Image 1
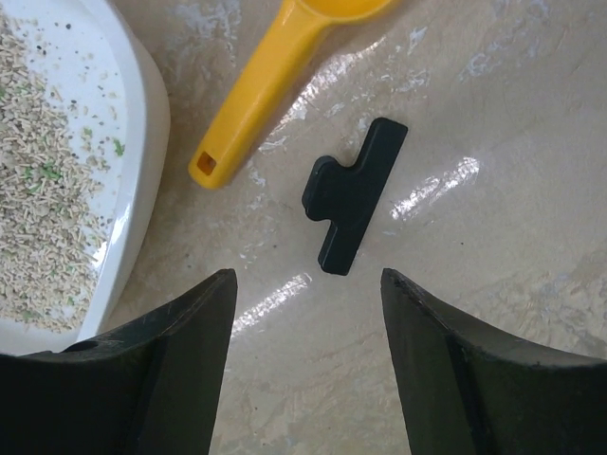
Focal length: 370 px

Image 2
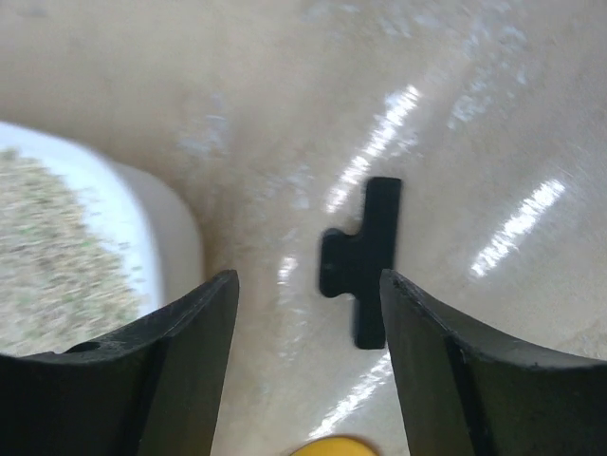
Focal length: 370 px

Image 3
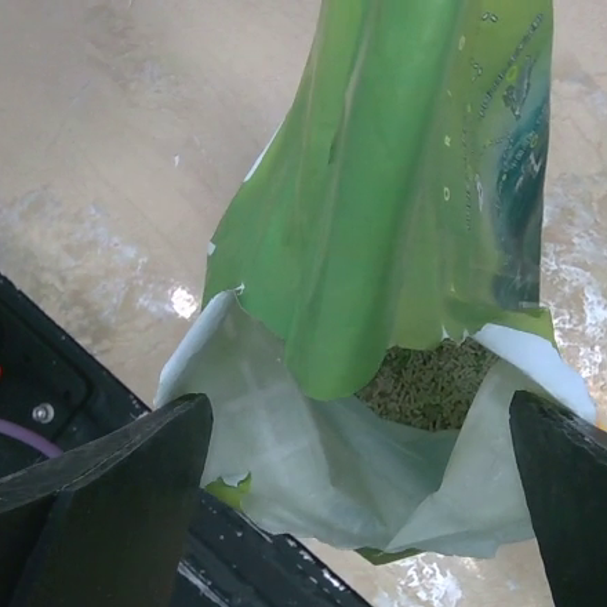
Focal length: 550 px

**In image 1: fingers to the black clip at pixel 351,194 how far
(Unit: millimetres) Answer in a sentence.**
The Euclidean distance from the gripper fingertips to the black clip at pixel 351,194 is 88 millimetres.

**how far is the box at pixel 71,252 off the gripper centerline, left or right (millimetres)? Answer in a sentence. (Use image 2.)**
Compared with the fingertips, the box at pixel 71,252 sits off to the side by 173 millimetres left.

